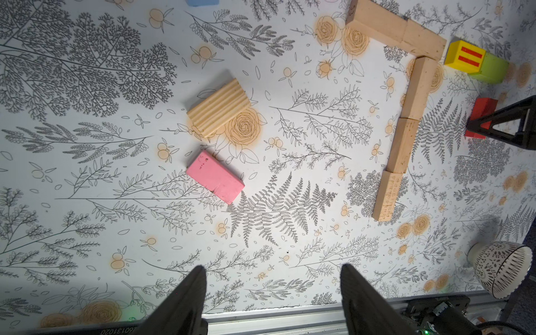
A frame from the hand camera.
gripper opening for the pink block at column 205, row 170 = 3.0 cm
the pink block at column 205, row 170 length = 5.9 cm
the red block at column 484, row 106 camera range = 30.6 cm
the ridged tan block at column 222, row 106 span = 6.1 cm
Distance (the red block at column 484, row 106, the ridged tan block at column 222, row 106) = 41.6 cm
